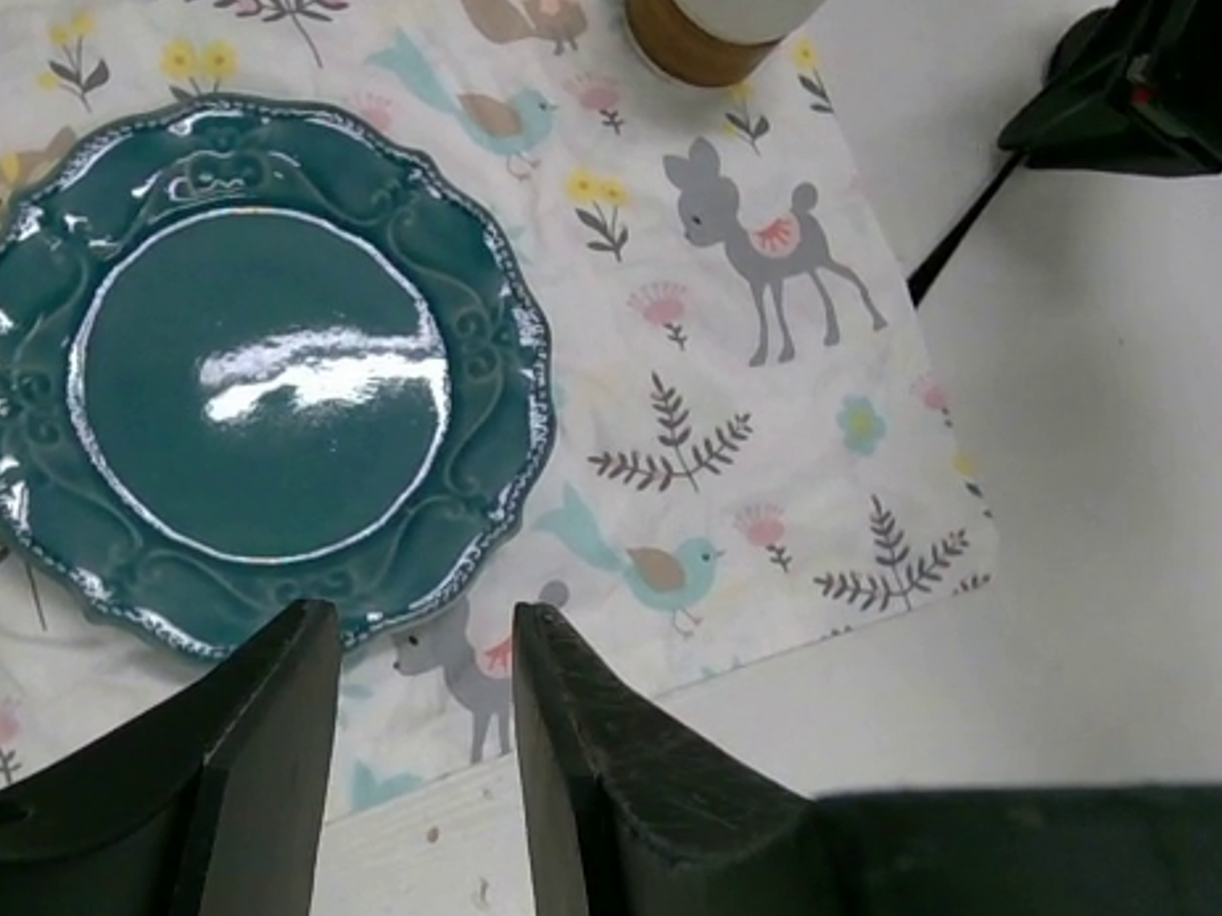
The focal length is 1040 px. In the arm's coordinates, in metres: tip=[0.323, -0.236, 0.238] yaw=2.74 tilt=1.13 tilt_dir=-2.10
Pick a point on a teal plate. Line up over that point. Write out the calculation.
Teal plate: pixel (254, 386)
Where the gripper would land: (277, 691)
Error right in the image ≈ -0.013 m
Error up in the image ≈ 0.107 m
Image right, in the arm's axes = (cos(yaw), sin(yaw)) = (cos(2.74), sin(2.74)) = (-0.920, 0.391)
Image up, in the arm's axes = (-sin(yaw), cos(yaw)) = (-0.391, -0.920)
Move = error right × image right + error up × image up = -0.013 × (-0.920, 0.391) + 0.107 × (-0.391, -0.920) = (-0.030, -0.104) m
Goal = tip + move = (0.323, -0.236) + (-0.030, -0.104) = (0.293, -0.340) m
Length of the move = √((-0.030)² + (-0.104)²) = 0.108 m
Lined up to begin with (within 0.02 m)? 0.108 ≥ 0.02, so no
